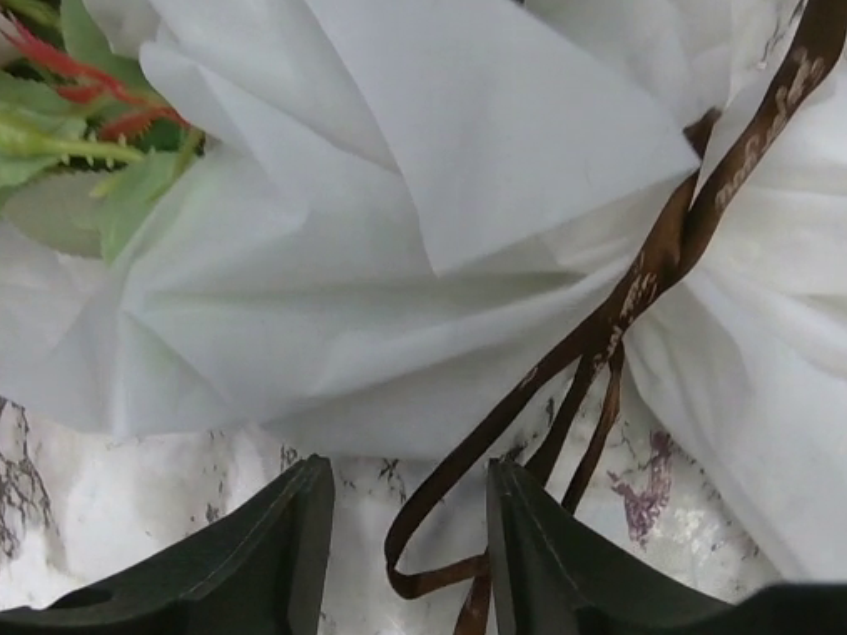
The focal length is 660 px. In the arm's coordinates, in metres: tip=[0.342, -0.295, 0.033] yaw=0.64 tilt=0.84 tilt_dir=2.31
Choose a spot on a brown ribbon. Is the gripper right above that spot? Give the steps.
Brown ribbon: at (687, 224)
Where the gripper would land: (417, 469)
Gap right in the picture ~ 0.053 m
Gap up in the picture ~ 0.049 m
Picture right, in the arm's axes = (cos(yaw), sin(yaw)) = (cos(0.64), sin(0.64)) = (0.802, 0.597)
Picture up, in the arm's axes = (-sin(yaw), cos(yaw)) = (-0.597, 0.802)
Move = gap right * picture right + gap up * picture up = 0.053 * (0.802, 0.597) + 0.049 * (-0.597, 0.802) = (0.013, 0.071) m
Target = tip + move = (0.342, -0.295) + (0.013, 0.071) = (0.355, -0.224) m
Length of the move = sqrt(0.013**2 + 0.071**2) = 0.072 m
Lined up (within 0.02 m)? 0.072 >= 0.02, so no
